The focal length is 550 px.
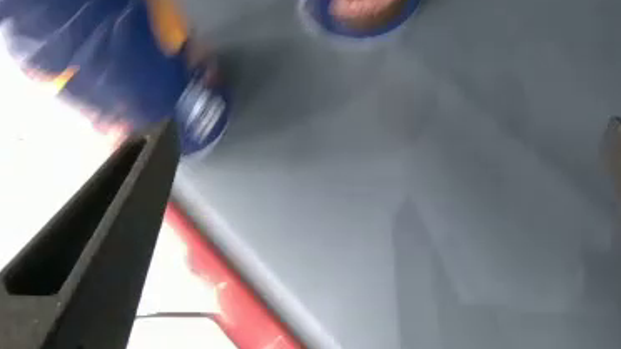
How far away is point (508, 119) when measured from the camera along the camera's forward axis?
265 mm

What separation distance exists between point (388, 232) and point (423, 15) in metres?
0.121

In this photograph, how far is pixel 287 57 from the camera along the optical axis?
295 millimetres

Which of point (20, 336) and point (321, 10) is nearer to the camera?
point (20, 336)

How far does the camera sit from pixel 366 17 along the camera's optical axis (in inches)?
10.41

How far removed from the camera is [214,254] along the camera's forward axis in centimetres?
26.6

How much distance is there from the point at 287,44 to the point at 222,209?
3.83 inches

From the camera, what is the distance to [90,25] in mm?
177

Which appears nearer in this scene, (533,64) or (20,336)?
(20,336)

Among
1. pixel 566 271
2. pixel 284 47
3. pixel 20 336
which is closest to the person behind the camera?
pixel 20 336

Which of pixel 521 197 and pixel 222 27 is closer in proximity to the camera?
pixel 521 197

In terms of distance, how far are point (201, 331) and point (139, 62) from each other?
134mm

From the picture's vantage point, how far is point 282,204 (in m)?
0.266

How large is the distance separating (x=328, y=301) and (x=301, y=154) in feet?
0.240

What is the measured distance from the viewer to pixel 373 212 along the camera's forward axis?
0.258m

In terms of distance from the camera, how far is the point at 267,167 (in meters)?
0.274

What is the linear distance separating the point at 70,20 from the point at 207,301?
147 mm

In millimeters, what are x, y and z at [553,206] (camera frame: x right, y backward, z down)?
(112, -248, 15)

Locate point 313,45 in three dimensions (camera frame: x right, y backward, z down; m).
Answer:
(0.001, -0.296, -0.070)

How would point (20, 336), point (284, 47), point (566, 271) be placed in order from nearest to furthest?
point (20, 336)
point (566, 271)
point (284, 47)

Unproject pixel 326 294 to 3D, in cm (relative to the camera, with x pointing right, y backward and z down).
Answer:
(0.7, -24.9, 5.4)

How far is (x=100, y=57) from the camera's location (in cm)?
18.8
